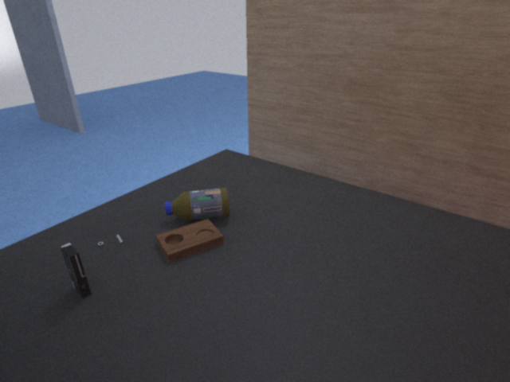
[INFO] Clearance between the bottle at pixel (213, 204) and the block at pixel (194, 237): 0.01 m
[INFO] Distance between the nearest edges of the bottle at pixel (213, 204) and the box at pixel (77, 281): 0.22 m
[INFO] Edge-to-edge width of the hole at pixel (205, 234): 0.04 m
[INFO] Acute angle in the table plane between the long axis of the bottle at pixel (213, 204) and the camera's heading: 79 degrees
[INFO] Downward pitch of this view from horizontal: 28 degrees
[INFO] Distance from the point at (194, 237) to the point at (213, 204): 0.09 m
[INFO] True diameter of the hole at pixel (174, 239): 0.04 m
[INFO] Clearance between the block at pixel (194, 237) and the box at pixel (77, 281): 0.14 m
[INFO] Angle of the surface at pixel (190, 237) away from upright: 90 degrees
